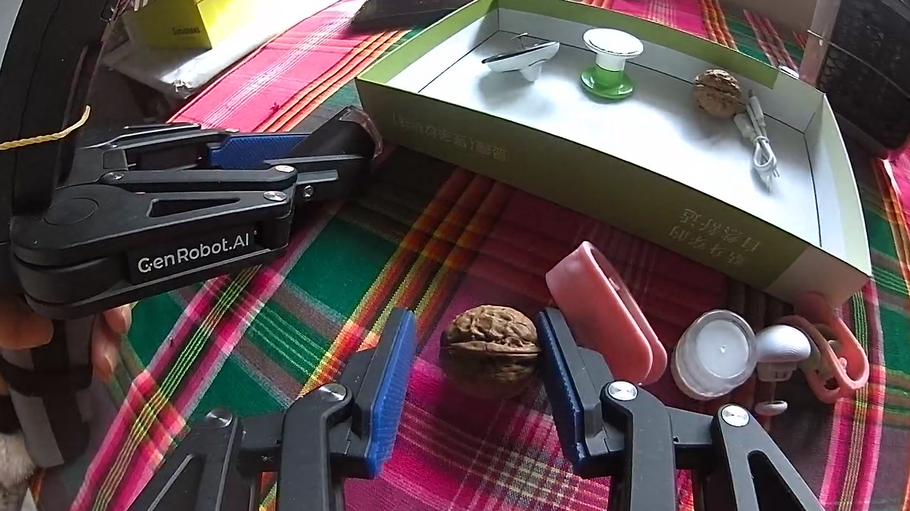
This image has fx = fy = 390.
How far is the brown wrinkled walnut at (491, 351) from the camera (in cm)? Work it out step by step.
Real size ≈ 2.8 cm
Opposite edges: (440, 345), (538, 357)
Size in the image = sqrt((538 - 440)^2 + (357 - 345)^2) = 99 px
Depth = focal length * real size / size in the image = 390 * 2.8 / 99 = 11.0 cm
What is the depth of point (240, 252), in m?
0.09
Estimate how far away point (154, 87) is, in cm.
34.5
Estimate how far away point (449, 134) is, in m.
0.16
